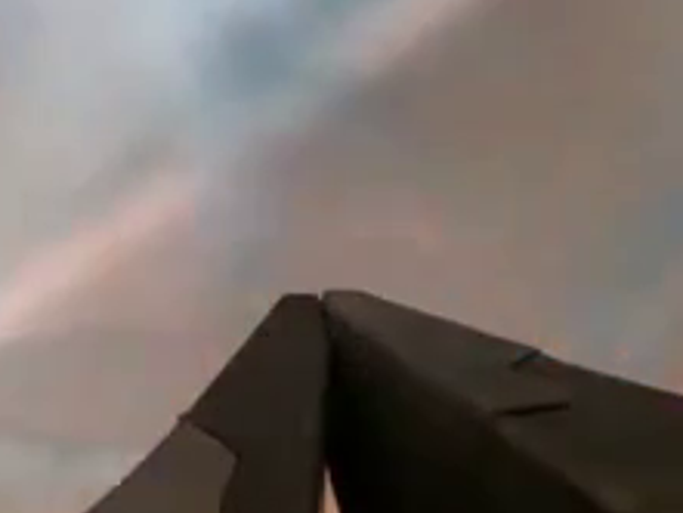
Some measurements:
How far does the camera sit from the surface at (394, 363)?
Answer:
8.6 cm
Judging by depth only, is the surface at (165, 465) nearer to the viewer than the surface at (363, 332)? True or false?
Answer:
true
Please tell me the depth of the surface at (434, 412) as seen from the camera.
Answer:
7.8 cm
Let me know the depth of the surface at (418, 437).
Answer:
7.4 cm
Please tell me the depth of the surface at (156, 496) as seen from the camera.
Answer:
6.5 cm
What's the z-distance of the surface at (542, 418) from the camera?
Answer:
7.0 cm
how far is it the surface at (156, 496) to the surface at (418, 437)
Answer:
2.0 cm
